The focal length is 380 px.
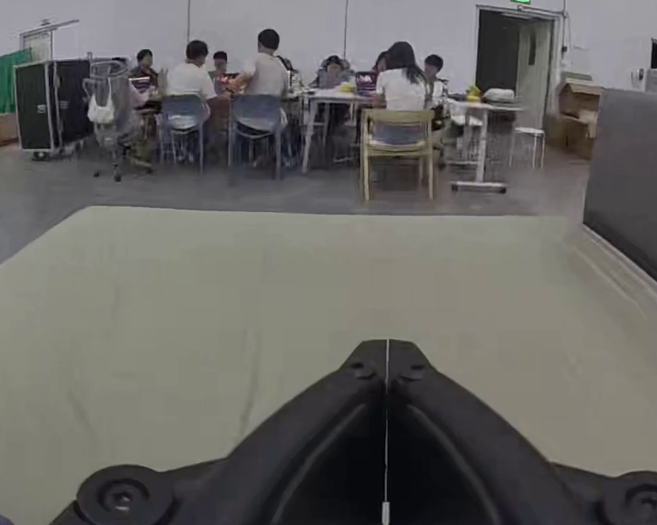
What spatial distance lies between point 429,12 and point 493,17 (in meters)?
1.523

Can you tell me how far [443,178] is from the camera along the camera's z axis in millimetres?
3555

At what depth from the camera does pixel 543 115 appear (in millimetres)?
5707

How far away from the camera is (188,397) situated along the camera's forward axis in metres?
0.629

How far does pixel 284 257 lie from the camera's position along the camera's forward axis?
108.1cm

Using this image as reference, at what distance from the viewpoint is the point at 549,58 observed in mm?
5169

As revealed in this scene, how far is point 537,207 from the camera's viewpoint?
2.744 meters

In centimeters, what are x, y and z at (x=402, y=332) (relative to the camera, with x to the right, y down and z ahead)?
(14.9, 14.9, 78.1)

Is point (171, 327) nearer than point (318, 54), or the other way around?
point (171, 327)

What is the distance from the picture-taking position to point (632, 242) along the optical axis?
0.935m

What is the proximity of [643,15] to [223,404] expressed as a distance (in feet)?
27.857

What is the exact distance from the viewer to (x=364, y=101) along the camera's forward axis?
3.067 metres

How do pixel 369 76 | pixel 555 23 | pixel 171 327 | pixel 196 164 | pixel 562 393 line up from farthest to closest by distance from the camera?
pixel 555 23
pixel 196 164
pixel 369 76
pixel 171 327
pixel 562 393

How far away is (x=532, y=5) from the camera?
461.8 cm

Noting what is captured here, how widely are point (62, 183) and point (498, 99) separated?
440.3 cm

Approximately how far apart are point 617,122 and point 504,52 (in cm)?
630.1

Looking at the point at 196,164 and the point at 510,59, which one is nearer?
the point at 196,164

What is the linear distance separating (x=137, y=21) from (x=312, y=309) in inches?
269.15

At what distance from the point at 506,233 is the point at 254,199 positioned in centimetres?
220.7

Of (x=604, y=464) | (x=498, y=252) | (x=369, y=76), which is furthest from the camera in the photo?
(x=369, y=76)

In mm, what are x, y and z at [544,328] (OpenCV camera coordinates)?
(457, 163, 739)

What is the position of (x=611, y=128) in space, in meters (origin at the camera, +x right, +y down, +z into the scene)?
(0.953, -0.418, 0.987)

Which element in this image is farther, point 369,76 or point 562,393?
point 369,76
